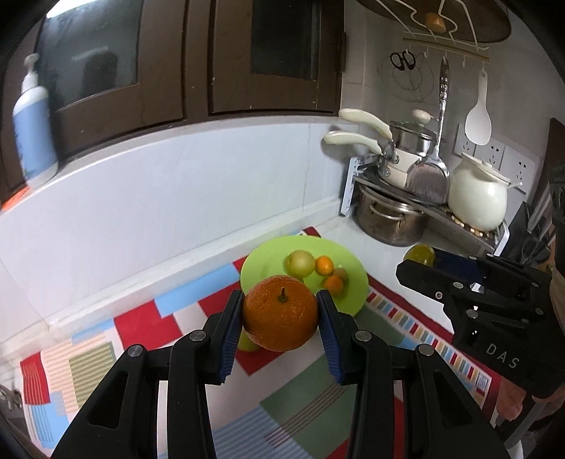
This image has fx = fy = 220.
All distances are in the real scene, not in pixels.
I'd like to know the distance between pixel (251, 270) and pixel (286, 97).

35.4 cm

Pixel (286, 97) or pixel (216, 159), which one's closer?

pixel (216, 159)

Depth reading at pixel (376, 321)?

30.8 cm

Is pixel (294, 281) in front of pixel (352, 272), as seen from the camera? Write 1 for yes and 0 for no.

1

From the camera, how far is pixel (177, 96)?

25.8 cm

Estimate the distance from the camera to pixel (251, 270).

37.2 cm

